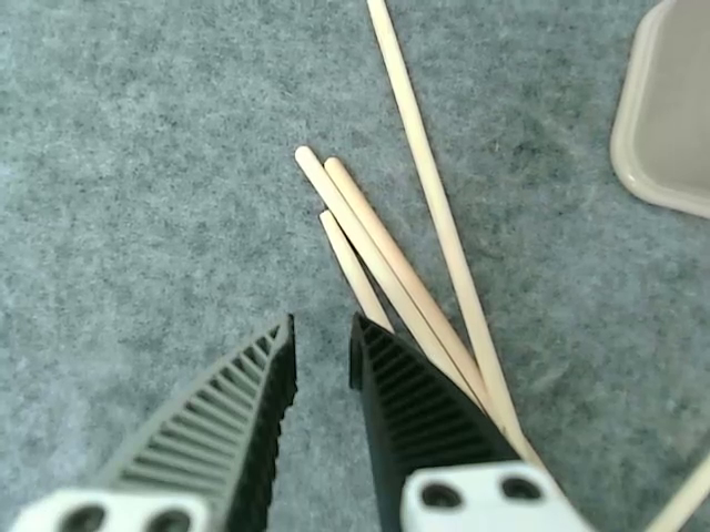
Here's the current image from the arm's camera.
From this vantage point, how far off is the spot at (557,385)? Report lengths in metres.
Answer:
roughly 0.156 m
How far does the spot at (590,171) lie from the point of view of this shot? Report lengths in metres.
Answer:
roughly 0.165 m
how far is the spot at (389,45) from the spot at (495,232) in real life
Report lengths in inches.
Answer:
roughly 2.8 in
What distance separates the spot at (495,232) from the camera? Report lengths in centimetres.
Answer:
roughly 16.2 cm
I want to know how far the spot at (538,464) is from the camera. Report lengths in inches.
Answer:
roughly 6.0 in
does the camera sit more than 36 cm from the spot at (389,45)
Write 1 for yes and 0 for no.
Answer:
0
